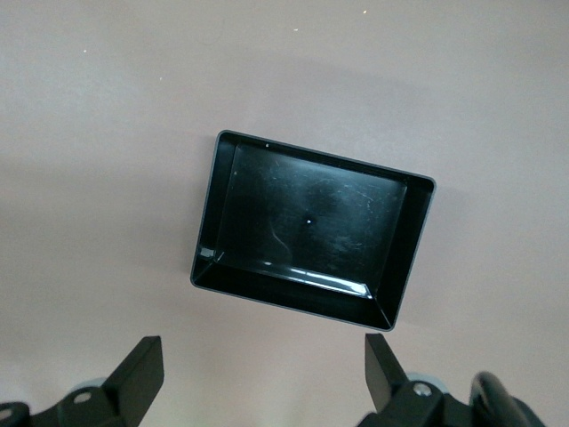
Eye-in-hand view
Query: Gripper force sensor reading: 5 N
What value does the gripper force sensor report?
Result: 5 N
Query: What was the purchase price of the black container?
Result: The purchase price cannot be determined from the photo.
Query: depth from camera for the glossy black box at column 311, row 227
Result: It's roughly 60.5cm from the lens.
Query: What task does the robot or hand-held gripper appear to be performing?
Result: The gripper appears to be positioned above a black tray, possibly to pick it up or to place something in it, although the exact task is not certain.
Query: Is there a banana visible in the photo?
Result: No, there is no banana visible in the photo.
